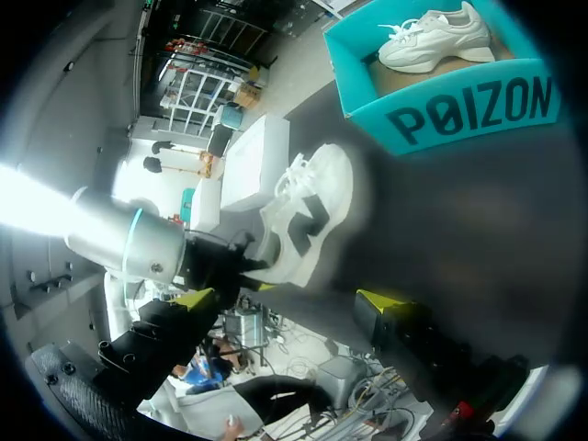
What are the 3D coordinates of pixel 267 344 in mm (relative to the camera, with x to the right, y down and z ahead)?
(-238, 1428, 1948)

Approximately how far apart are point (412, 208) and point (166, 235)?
38.6 cm

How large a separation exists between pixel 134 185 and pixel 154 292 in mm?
3480

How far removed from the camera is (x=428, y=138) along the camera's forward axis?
22.9 centimetres

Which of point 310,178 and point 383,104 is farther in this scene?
point 310,178

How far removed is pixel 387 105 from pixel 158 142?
17.234 ft

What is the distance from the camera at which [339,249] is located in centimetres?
41.8

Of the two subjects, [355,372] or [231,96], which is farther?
[231,96]

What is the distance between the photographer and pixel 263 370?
2012 millimetres

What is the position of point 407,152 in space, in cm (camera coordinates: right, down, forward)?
(21.8, -13.0, 28.9)

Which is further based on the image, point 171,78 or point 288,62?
point 171,78

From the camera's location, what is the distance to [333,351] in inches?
48.06

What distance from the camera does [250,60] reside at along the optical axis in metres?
2.616

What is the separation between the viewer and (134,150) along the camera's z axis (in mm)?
3502

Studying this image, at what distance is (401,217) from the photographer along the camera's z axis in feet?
0.999

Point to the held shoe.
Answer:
(308, 215)

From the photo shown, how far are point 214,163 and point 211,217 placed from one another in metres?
3.747

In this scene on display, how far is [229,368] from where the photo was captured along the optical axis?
1964 mm

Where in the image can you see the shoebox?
(459, 107)
